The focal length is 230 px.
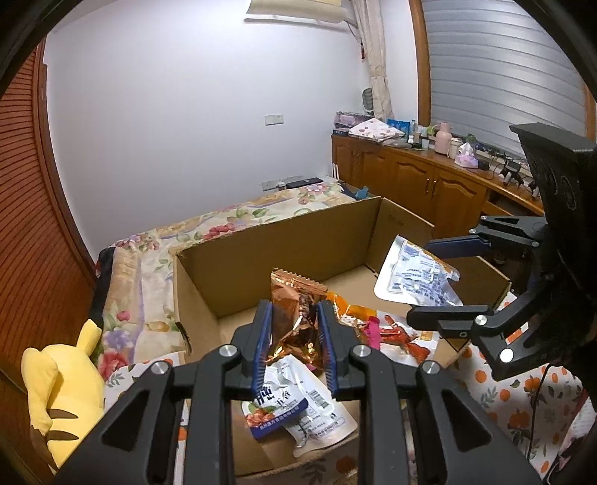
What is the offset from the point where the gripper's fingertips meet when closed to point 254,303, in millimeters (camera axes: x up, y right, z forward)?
(-45, -61, 188)

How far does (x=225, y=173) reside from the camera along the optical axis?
5.900 ft

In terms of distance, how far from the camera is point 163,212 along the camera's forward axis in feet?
5.55

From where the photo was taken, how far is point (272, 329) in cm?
11.2

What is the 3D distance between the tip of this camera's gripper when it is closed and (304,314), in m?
0.02

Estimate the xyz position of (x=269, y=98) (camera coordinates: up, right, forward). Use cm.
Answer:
(123.9, -23.3, 160.8)

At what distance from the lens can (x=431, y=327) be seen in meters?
0.12

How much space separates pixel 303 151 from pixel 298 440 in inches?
84.35

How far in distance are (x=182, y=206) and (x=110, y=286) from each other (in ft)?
4.26

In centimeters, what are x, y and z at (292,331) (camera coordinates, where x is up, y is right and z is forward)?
(-4.2, -0.2, 10.9)

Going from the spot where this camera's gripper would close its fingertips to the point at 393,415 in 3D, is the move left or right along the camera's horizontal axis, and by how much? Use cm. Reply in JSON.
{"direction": "right", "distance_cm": 2.7}

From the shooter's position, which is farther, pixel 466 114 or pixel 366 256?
pixel 466 114

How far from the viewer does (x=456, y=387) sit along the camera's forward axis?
5.2 centimetres

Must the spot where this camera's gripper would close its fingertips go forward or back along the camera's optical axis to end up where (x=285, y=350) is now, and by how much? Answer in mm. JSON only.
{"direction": "back", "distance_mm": 23}

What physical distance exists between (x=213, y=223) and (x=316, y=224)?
36.30 inches

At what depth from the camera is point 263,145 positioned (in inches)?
71.49

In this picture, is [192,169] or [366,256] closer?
[366,256]

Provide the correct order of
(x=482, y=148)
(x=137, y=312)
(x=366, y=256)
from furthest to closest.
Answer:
(x=482, y=148), (x=137, y=312), (x=366, y=256)

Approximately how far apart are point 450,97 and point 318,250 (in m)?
1.84

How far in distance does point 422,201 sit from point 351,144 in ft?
2.76

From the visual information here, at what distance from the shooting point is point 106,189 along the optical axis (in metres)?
1.33

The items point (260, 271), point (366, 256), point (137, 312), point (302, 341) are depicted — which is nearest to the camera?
point (302, 341)

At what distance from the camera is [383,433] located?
0.137 ft

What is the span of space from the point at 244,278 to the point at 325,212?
13.8 centimetres

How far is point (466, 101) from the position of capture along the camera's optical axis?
1.07 meters

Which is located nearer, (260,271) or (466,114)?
(260,271)

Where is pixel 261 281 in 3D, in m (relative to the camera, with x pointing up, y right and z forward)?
(-0.046, -0.048, 0.307)
